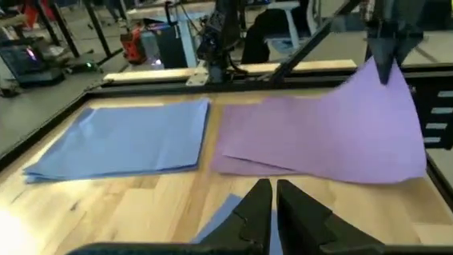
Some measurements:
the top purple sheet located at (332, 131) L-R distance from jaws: 14.9 centimeters right
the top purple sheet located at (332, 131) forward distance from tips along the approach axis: 36.4 centimeters
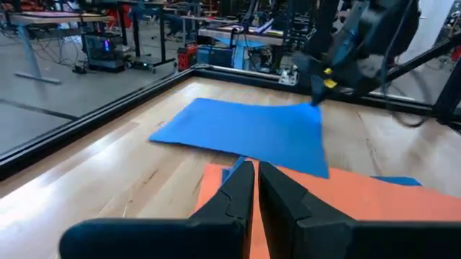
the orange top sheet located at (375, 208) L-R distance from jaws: 17.9 centimeters right
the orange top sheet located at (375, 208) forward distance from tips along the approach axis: 15.7 centimeters
